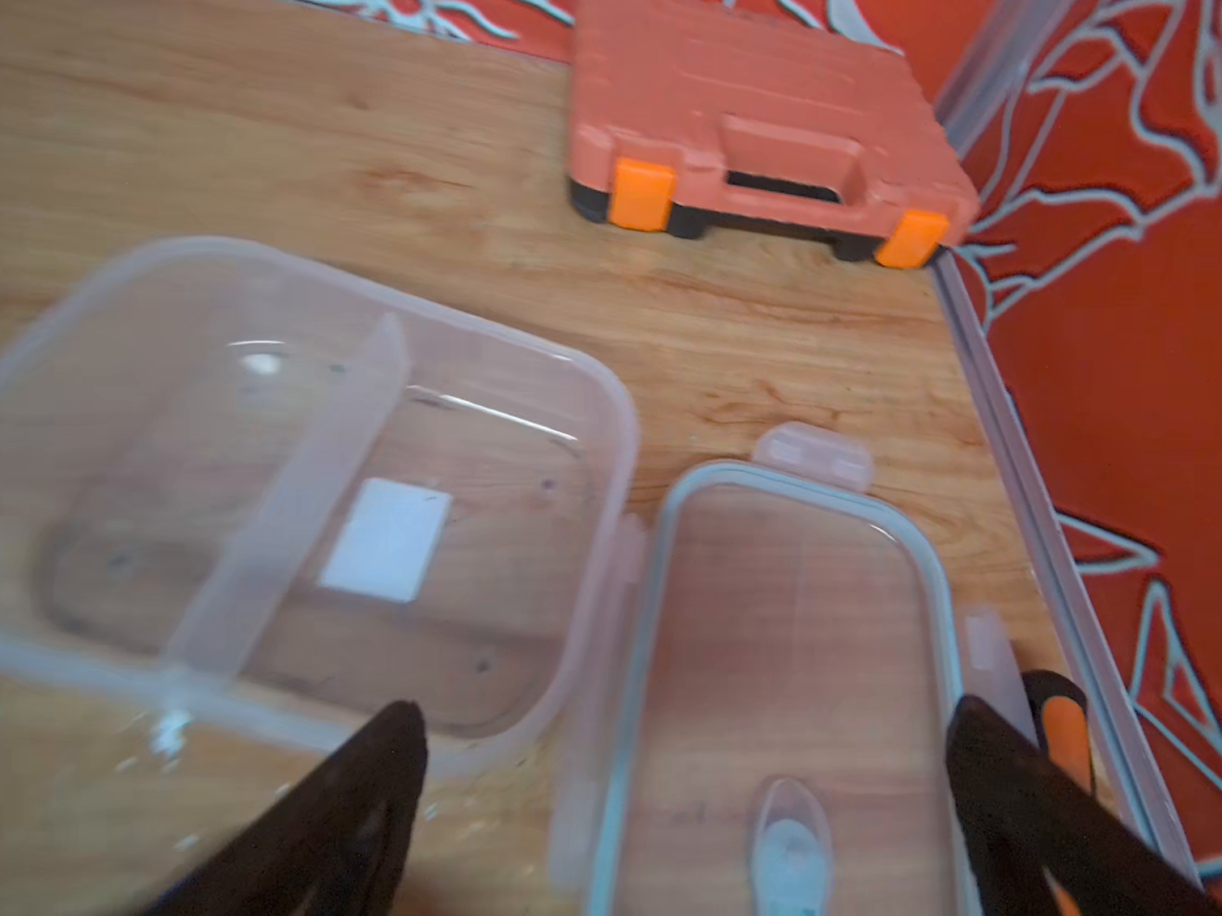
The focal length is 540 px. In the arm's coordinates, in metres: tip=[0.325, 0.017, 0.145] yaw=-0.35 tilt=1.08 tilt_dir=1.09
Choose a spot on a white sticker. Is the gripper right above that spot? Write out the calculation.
White sticker: pixel (391, 529)
Spot straight below the gripper: (600, 773)
Gap right in the picture: about -0.095 m
Gap up in the picture: about 0.078 m
Picture right, in the arm's axes = (cos(yaw), sin(yaw)) = (cos(-0.35), sin(-0.35)) = (0.939, -0.343)
Picture up, in the arm's axes = (-sin(yaw), cos(yaw)) = (0.343, 0.939)
Move = gap right * picture right + gap up * picture up = -0.095 * (0.939, -0.343) + 0.078 * (0.343, 0.939) = (-0.062, 0.106) m
Target = tip + move = (0.325, 0.017) + (-0.062, 0.106) = (0.263, 0.123) m
Distance to move = sqrt((-0.062)^2 + 0.106^2) = 0.123 m
Lined up (within 0.02 m)? 0.123 >= 0.02, so no
